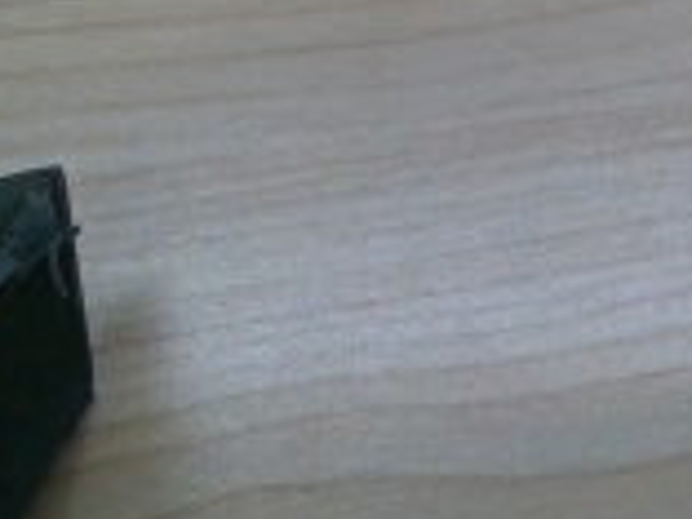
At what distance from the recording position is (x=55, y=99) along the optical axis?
0.149m

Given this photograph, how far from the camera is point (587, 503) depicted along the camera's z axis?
11.8 cm

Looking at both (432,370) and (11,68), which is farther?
(11,68)

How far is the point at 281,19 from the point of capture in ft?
0.491

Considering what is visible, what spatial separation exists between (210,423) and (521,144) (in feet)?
0.189

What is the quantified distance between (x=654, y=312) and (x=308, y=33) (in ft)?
0.220

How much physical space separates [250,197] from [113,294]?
2.3cm

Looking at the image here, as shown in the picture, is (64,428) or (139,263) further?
(139,263)

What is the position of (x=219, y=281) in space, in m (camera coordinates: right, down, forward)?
(-0.017, 0.003, 0.135)

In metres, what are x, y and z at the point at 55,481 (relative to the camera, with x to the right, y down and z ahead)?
(-0.034, 0.026, 0.119)

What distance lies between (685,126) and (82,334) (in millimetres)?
87

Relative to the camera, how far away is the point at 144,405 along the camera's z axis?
0.425 feet

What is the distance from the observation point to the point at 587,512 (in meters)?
0.118

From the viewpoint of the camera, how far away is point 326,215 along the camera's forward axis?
0.137m

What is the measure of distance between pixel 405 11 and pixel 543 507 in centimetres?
7.7

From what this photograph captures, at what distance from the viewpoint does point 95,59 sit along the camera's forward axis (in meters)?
0.151

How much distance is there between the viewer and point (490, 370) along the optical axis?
0.126 metres

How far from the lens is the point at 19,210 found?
0.092 metres

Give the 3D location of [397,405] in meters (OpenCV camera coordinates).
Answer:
(0.007, 0.019, 0.125)

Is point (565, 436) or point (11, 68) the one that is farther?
point (11, 68)
